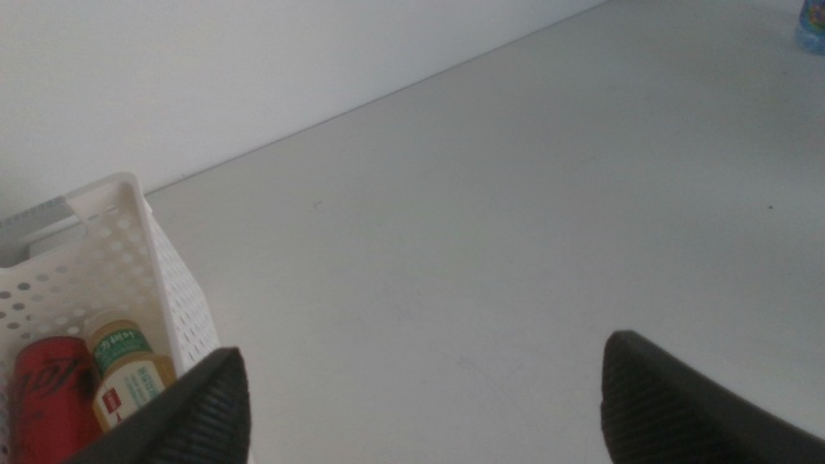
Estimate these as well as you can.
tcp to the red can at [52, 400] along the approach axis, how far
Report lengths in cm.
Approx. 24.5 cm.

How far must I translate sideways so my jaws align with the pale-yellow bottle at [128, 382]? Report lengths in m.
0.200 m to the left to line up with the pale-yellow bottle at [128, 382].

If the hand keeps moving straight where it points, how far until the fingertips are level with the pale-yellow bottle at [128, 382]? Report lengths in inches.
It's 9.6 in.

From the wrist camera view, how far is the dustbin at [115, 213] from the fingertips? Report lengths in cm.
That's about 40.4 cm.

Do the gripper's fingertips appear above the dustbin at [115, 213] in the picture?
No.

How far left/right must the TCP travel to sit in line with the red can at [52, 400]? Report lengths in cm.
Should be 25.8 cm to the left.

